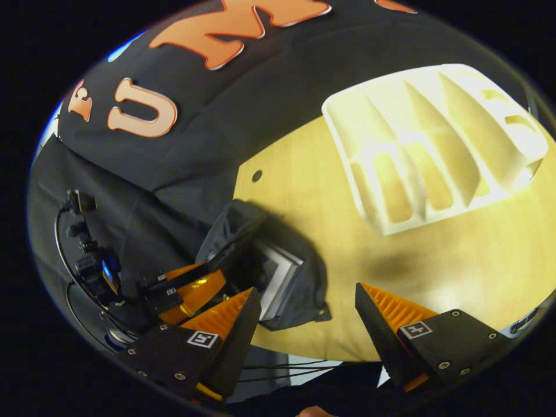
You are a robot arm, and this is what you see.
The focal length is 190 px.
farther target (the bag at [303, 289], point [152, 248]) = point [152, 248]
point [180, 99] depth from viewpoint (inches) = 15.6
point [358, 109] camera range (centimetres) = 25.9
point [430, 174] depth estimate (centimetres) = 26.4
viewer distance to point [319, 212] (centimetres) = 43.3
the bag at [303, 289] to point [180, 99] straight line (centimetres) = 64.4
